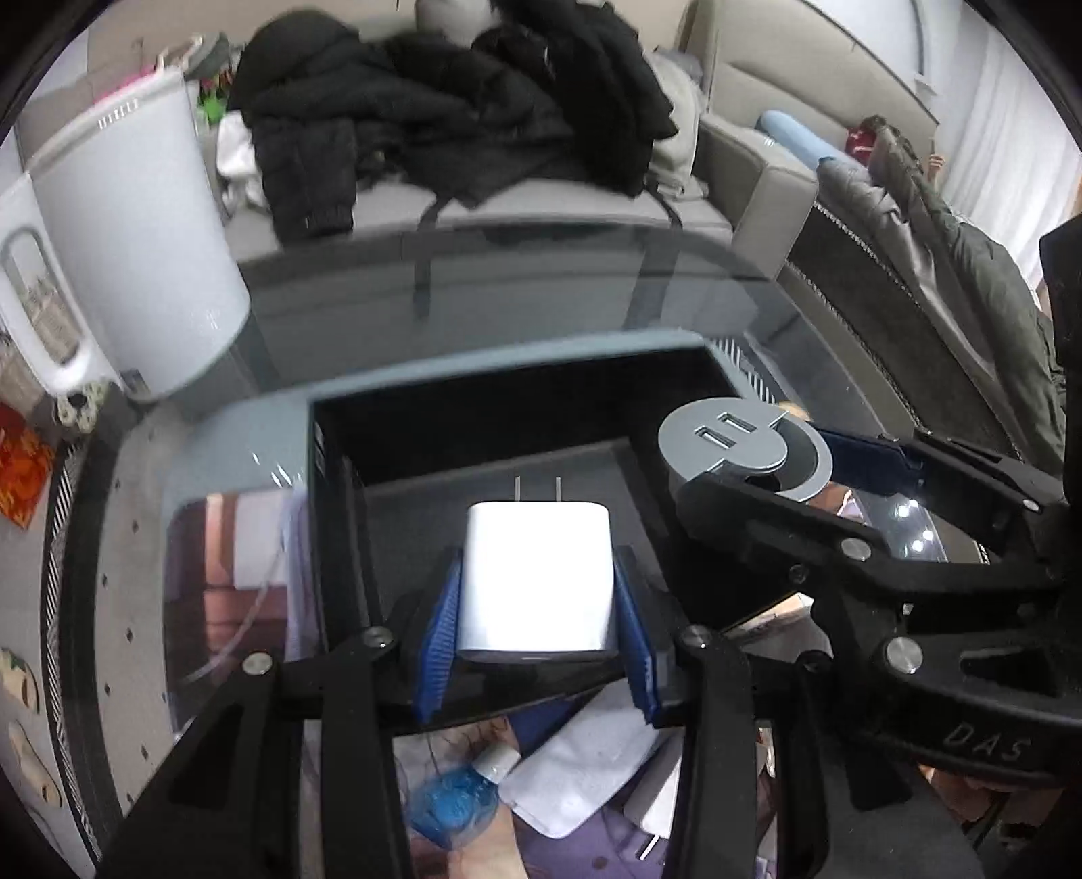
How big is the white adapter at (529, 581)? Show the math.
Physical size ≈ 3.8 cm
Edge pixels: (461, 582), (613, 580)
Size in the image = √((613 − 461)² + (582 − 580)²) = 152 px
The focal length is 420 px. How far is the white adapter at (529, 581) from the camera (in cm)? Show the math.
Depth = focal length × physical size / size in the image = 420 × 3.8 / 152 = 10.5 cm
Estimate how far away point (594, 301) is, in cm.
31.6
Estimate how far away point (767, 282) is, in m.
0.385
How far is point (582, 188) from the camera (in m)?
0.628
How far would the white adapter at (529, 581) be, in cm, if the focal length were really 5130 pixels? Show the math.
Depth = focal length × physical size / size in the image = 5130 × 3.8 / 152 = 128.2 cm
